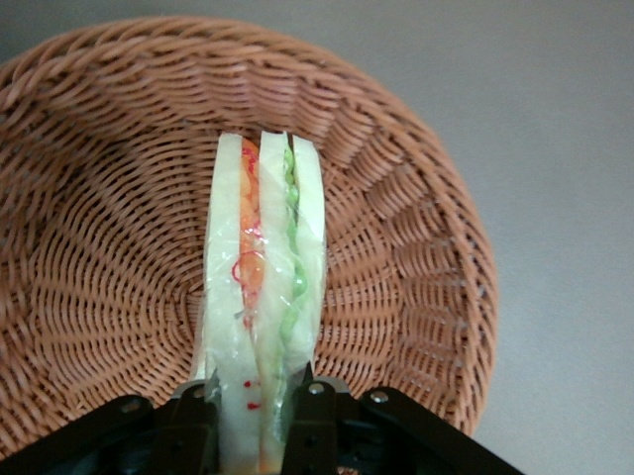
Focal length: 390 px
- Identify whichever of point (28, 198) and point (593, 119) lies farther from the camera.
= point (593, 119)
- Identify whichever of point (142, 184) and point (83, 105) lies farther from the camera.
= point (142, 184)
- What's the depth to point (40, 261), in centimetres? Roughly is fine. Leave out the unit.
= 22
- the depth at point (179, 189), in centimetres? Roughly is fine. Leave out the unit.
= 22
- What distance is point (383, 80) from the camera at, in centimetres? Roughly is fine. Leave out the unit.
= 23
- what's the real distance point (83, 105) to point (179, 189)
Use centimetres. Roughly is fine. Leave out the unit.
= 6
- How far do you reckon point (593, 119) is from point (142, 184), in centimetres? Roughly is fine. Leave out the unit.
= 27
